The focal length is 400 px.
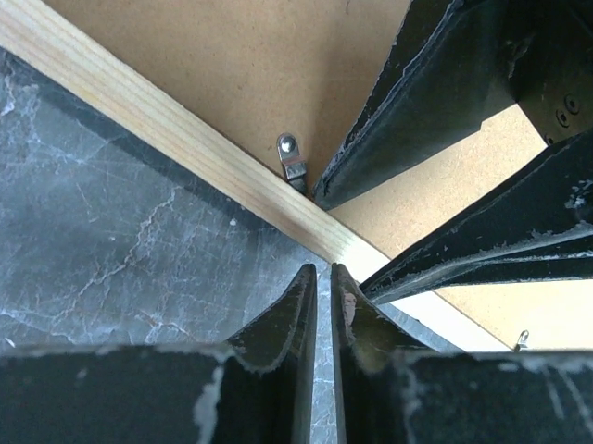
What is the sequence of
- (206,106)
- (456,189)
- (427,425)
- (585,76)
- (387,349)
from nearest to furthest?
(427,425) < (387,349) < (585,76) < (206,106) < (456,189)

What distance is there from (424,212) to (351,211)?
3.8 cm

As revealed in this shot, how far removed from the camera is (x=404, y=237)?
0.172 metres

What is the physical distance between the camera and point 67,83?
4.14 inches

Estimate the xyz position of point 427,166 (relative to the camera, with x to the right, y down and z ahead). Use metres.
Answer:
(0.056, -0.024, 0.167)

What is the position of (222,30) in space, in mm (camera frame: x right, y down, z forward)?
(-22, -59, 124)

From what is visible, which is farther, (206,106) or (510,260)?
(206,106)

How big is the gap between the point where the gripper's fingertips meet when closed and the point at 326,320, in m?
0.040

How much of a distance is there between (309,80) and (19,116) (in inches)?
3.43

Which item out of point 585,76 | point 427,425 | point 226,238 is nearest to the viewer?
point 427,425

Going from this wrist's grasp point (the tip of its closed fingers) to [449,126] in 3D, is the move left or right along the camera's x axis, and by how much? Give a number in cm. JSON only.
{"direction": "right", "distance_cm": 3.9}

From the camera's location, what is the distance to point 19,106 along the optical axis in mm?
119

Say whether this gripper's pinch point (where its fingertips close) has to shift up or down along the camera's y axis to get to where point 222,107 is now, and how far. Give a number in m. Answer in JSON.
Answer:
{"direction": "up", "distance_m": 0.056}

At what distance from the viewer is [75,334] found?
0.139 metres

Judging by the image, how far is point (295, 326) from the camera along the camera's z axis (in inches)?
3.46

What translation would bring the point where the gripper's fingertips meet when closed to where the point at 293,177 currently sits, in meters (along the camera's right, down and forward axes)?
(-0.011, -0.035, -0.008)

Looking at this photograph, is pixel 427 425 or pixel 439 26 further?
pixel 439 26

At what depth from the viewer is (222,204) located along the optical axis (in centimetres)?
14.8

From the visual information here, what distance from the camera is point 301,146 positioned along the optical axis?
0.143 m

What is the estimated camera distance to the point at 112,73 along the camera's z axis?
10.8cm

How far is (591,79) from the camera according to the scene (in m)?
0.094

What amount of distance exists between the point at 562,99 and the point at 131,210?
13.7 centimetres

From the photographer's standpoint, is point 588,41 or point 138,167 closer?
point 588,41

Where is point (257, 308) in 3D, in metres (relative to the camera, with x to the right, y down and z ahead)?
(-0.016, 0.035, 0.164)

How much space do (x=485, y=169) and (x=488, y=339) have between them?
0.092 metres

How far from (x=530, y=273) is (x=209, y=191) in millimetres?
109
